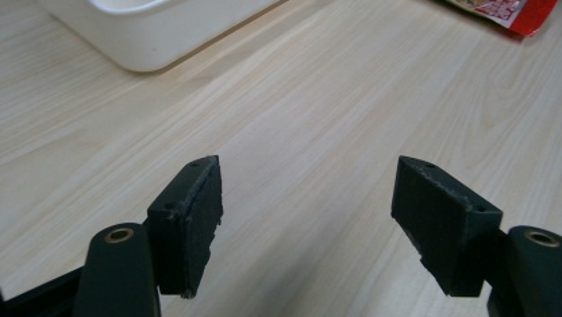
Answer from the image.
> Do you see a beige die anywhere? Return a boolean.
False
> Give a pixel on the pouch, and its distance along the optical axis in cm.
515,12, 26.0 centimeters
